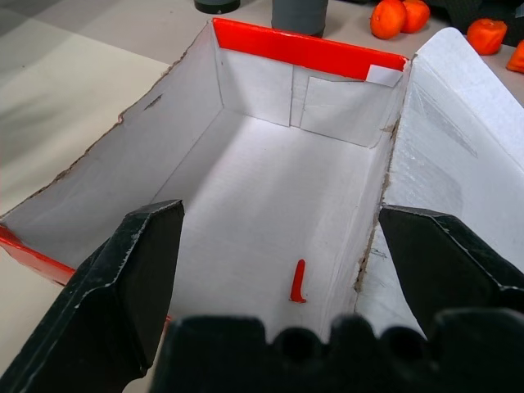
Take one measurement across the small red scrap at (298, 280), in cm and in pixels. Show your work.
True size ≈ 2.6 cm
Opposite edges: (298, 262), (298, 302)
Size in the image = 302 − 262 = 40 px
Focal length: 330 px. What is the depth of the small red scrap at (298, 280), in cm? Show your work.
Distance from the camera = focal length × true size / size in the image = 330 × 2.6 / 40 = 21.4 cm
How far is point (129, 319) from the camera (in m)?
0.060
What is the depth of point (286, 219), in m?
0.235
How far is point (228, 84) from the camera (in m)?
0.284
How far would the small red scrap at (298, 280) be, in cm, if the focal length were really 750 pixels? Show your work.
Distance from the camera = focal length × true size / size in the image = 750 × 2.6 / 40 = 48.8 cm
